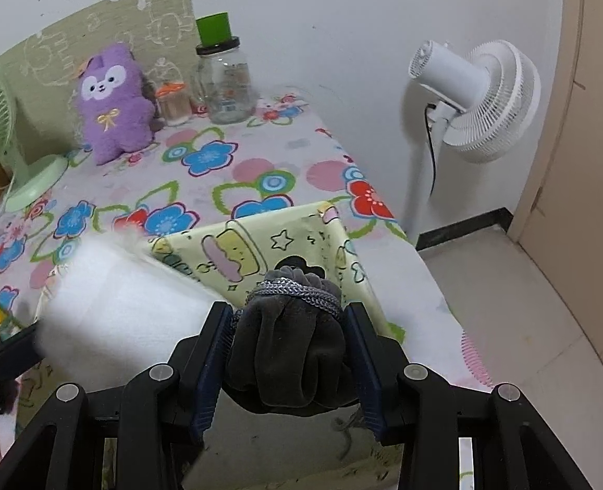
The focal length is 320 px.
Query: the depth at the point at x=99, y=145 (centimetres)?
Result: 45.1cm
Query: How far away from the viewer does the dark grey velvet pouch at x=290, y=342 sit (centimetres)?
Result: 9.9cm
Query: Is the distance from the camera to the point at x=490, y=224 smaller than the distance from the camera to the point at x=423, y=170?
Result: nope
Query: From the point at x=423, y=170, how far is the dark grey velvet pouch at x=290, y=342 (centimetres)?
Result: 89.8cm
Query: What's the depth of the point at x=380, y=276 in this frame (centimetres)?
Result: 26.7cm
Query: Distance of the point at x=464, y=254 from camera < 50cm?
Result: nope
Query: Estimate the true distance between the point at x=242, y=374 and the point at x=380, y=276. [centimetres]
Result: 19.3cm
